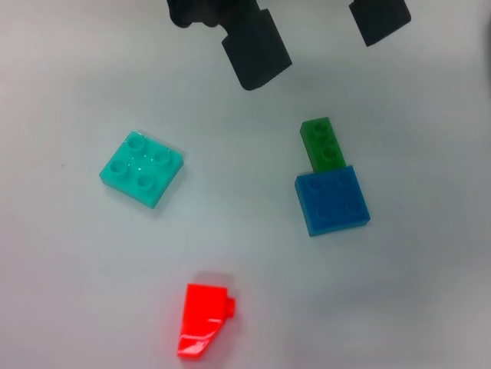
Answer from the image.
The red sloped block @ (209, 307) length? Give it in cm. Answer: 2.9 centimetres
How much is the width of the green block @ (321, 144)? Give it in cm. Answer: 1.7 centimetres
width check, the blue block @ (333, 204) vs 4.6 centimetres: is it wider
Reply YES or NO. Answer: NO
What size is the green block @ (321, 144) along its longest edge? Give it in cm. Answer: 2.9 centimetres
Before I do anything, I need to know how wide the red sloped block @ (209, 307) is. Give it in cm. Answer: 1.8 centimetres
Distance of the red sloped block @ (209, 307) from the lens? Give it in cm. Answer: 20.9 centimetres
